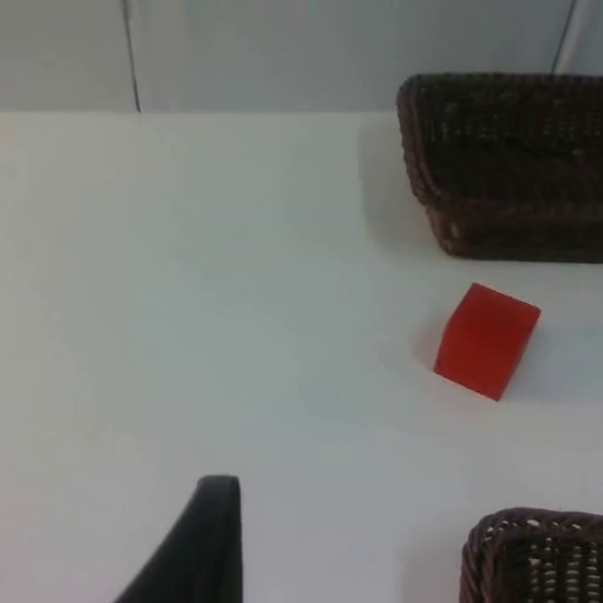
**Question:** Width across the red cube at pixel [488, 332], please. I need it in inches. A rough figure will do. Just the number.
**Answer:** 2

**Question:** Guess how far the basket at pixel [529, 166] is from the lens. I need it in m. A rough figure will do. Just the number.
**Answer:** 0.68

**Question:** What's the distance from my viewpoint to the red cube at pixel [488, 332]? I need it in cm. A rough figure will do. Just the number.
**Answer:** 50

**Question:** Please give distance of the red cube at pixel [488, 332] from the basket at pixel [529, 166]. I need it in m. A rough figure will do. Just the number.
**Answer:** 0.25

